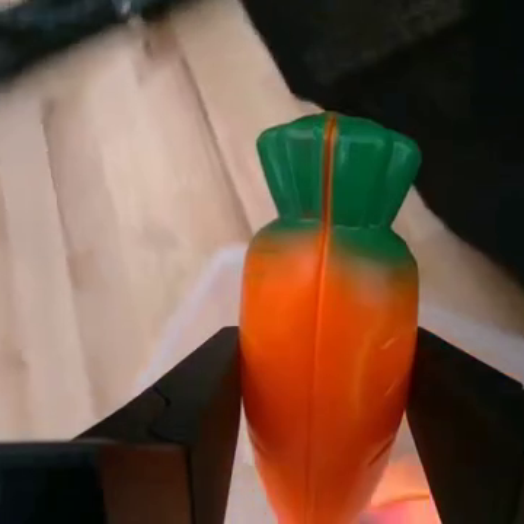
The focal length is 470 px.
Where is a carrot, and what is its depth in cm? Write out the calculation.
Position in the image: (329, 286)
Edges: (240, 318), (416, 319)
Size in pixels = sqrt((416 - 240)**2 + (319 - 318)**2) = 176 px
Real size ~ 3.5 cm
Depth = focal length * real size / size in pixels = 470 * 3.5 / 176 = 9.3 cm
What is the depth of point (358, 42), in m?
0.359
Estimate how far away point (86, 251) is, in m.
0.357
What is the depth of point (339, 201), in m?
0.092
